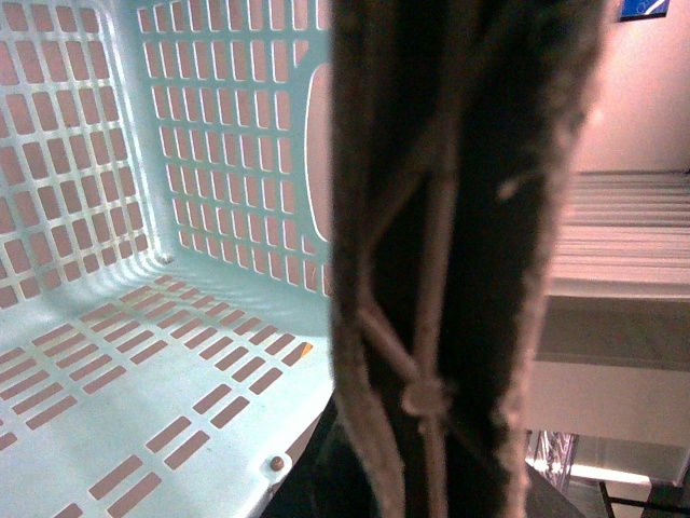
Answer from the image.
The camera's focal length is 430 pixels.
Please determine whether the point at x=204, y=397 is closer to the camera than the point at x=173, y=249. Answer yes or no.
yes
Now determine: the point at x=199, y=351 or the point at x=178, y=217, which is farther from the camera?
As for the point at x=199, y=351 and the point at x=178, y=217, the farther away is the point at x=178, y=217.
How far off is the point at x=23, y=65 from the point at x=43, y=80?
The straight-line distance between the point at x=43, y=80 and the point at x=23, y=65 is 1.2 cm.
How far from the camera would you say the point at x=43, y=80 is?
The point at x=43, y=80 has a depth from the camera of 26.0 cm.
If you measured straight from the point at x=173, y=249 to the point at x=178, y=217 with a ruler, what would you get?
Measured in 3D, the distance from the point at x=173, y=249 to the point at x=178, y=217 is 3.0 cm.
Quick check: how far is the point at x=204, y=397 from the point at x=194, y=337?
The point at x=204, y=397 and the point at x=194, y=337 are 5.5 cm apart.
